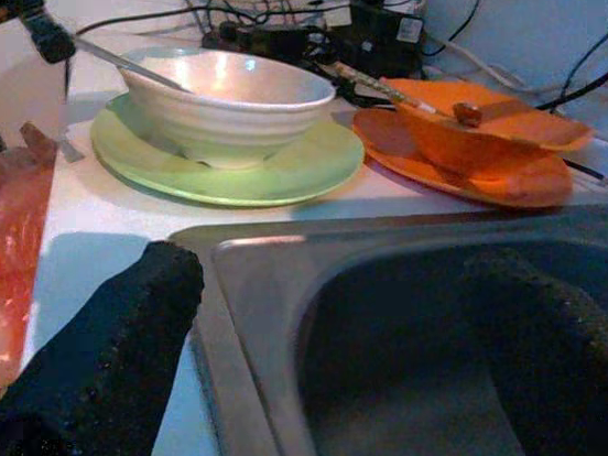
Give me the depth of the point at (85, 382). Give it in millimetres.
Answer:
58 mm
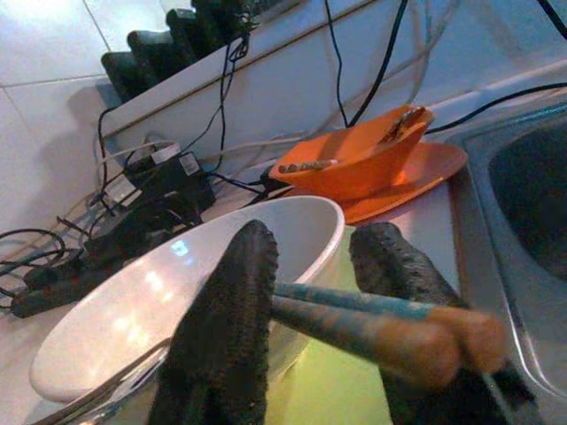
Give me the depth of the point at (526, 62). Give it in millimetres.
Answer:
439 mm
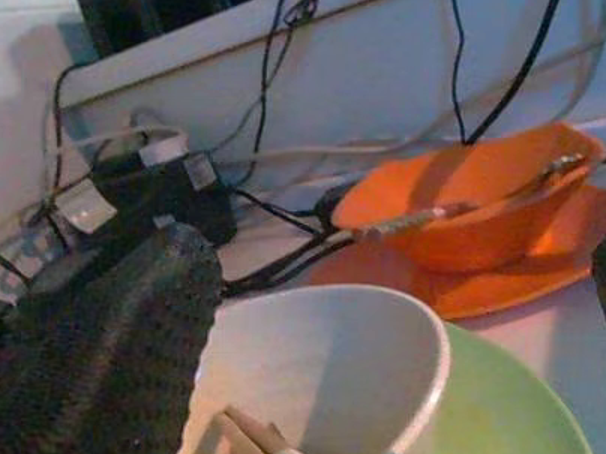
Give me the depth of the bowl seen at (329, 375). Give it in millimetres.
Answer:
267 mm
